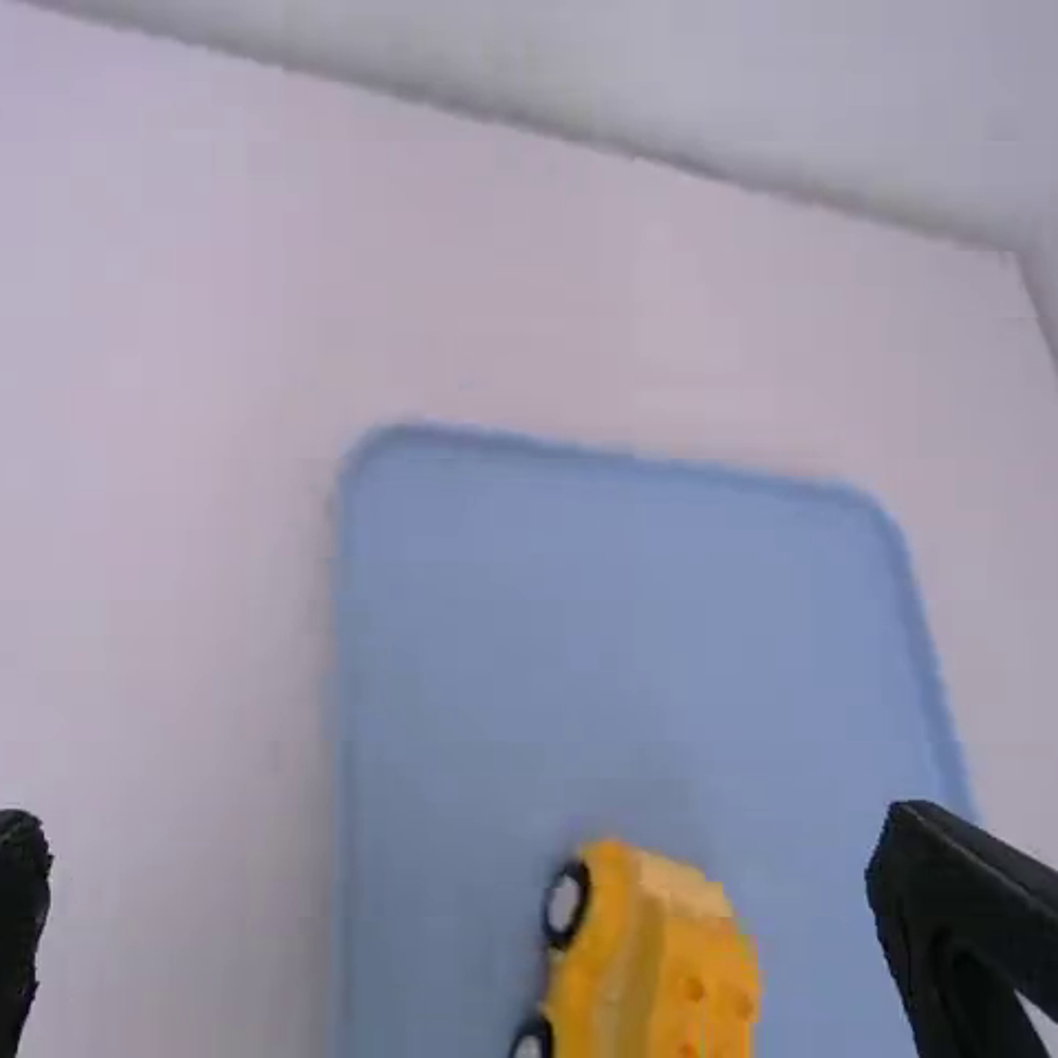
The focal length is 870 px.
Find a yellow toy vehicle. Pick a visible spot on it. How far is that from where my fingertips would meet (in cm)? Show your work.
Where the fingertips would meet: at (467, 856), depth ≈ 9.5 cm
Yellow toy vehicle: at (651, 970), depth ≈ 24.3 cm
Forward = object depth - fingertip depth = 24.3 - 9.5 = 14.8 cm
Right of the fingertips ≈ 5.3 cm
Down from the fingertips ≈ 8.7 cm
Total distance = √(forward² + right² + down²) = √(14.8² + 5.3² + 8.7²) = 18.0 cm
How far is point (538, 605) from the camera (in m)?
0.34
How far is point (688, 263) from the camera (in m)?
0.45
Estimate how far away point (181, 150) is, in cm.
36.9
